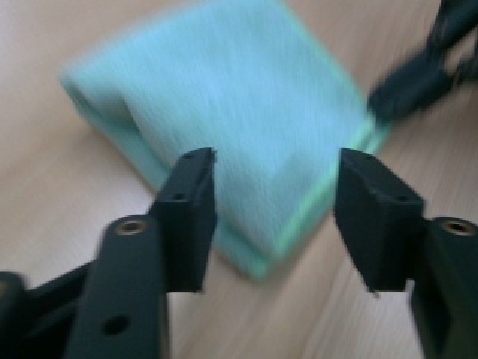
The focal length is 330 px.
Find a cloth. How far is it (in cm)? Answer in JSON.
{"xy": [238, 126], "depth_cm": 15.2}
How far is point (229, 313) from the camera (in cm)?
13.0
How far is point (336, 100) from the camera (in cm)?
18.0
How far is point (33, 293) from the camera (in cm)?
6.2
